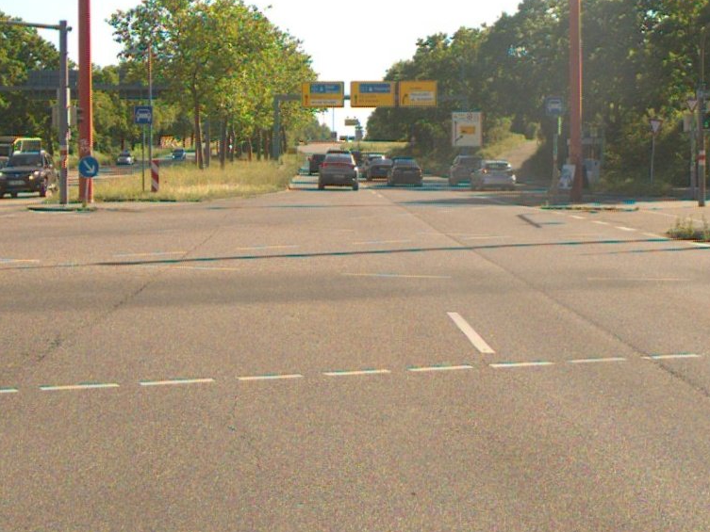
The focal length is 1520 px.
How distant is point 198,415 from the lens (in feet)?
30.9

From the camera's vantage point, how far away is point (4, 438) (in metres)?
8.61

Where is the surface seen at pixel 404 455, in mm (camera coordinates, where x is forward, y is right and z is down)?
(8218, 263, 959)

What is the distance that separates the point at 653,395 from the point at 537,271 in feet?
34.8

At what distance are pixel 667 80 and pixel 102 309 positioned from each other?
62759mm

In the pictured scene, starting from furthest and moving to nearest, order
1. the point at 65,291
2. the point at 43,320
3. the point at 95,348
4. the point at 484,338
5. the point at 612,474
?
the point at 65,291, the point at 43,320, the point at 484,338, the point at 95,348, the point at 612,474

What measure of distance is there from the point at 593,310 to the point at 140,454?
8.43m

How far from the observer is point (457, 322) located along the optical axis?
14.5 metres

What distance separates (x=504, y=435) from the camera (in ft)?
29.0

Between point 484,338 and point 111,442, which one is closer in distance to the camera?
point 111,442

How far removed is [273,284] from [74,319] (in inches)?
176

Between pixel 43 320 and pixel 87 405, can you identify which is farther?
pixel 43 320

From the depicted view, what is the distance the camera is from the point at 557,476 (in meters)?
7.66

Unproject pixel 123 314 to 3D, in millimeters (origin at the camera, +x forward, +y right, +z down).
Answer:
(15074, -2300, 458)

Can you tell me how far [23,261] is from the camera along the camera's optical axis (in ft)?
72.2

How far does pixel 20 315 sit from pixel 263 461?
727cm

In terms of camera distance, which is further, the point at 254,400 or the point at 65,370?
the point at 65,370

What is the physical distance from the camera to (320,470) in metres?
7.78

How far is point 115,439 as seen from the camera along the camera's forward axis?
8.64 metres

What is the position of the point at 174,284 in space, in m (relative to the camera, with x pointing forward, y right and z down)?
(18.26, -2.16, 0.21)

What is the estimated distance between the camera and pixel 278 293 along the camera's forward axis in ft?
56.7

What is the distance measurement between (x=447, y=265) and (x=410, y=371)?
34.2 ft

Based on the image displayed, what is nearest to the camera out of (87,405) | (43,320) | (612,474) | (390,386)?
(612,474)
